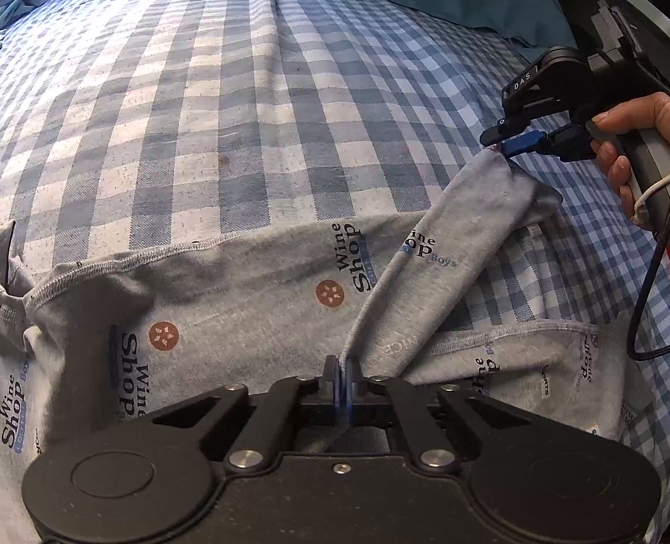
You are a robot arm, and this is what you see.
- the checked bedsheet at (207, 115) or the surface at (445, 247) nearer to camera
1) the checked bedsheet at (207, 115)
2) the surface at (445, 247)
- 2
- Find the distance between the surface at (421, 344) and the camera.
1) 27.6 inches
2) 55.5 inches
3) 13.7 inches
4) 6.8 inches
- 4
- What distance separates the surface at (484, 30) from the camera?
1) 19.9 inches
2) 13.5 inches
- 1
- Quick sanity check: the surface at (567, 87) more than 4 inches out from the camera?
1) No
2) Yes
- 2
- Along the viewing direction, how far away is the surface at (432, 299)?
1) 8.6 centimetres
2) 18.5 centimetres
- 2
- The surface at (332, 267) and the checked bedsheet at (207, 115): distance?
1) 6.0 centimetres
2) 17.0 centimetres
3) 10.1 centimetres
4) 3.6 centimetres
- 2
